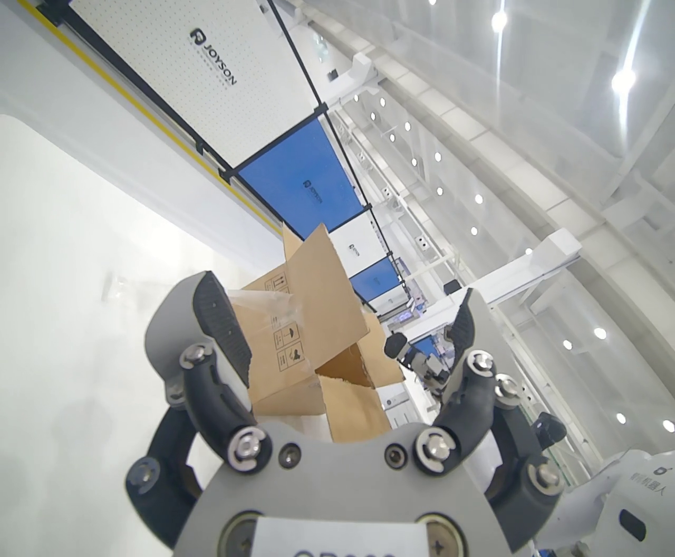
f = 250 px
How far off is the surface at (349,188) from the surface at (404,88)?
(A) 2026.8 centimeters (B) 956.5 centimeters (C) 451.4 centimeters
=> B
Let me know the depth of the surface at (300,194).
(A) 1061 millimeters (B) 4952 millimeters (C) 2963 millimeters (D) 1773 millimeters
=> C
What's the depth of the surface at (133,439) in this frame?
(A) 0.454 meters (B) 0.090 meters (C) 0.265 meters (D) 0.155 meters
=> C
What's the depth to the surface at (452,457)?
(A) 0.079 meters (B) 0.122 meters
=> A
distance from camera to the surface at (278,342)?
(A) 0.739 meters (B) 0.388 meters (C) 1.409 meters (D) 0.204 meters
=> B
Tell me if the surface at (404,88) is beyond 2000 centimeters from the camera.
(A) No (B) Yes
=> A
